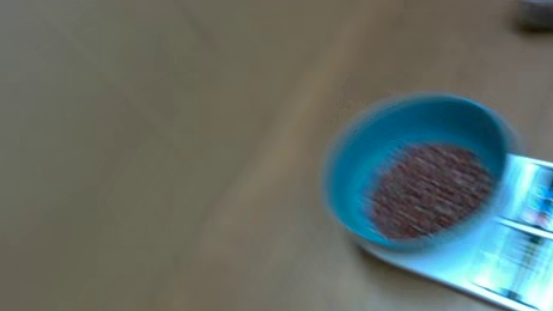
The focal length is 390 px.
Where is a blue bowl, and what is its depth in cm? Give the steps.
Pixel: (426, 119)
Opposite edges: (331, 151), (498, 189)
Span in the image = √((498 − 331)² + (189 − 151)²) = 171 px
True span ≈ 16.2 cm
Depth = focal length × true span ÷ span in the image = 390 × 16.2 ÷ 171 = 36.9 cm
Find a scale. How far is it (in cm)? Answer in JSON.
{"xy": [517, 260], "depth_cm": 35.8}
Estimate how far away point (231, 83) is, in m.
0.587
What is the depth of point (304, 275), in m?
0.484
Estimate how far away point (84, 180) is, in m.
0.477
